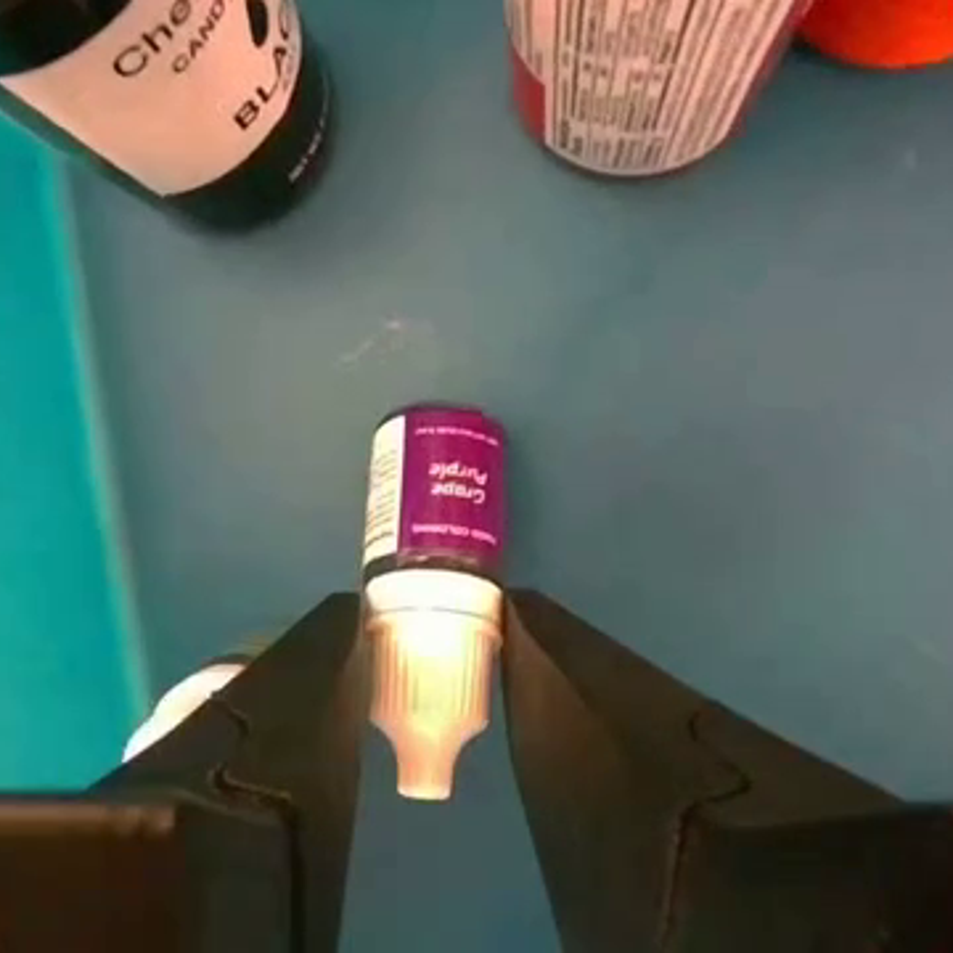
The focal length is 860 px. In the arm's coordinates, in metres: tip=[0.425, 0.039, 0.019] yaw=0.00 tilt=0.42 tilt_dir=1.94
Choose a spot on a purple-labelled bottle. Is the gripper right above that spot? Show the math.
Purple-labelled bottle: pixel (432, 530)
Going straight down, the gripper lands at: (440, 634)
Offset right in the picture ≈ 0.000 m
Offset up in the picture ≈ 0.013 m
Picture right, in the arm's axes = (cos(yaw), sin(yaw)) = (cos(0.00), sin(0.00)) = (1.000, 0.000)
Picture up, in the arm's axes = (-sin(yaw), cos(yaw)) = (0.000, 1.000)
Move = offset right × picture right + offset up × picture up = 0.000 × (1.000, 0.000) + 0.013 × (0.000, 1.000) = (0.000, 0.013) m
Goal = tip + move = (0.425, 0.039) + (0.000, 0.013) = (0.425, 0.052) m
Length of the move = √(0.000² + 0.013²) = 0.013 m
Lined up (within 0.02 m)? 0.013 < 0.02, so yes
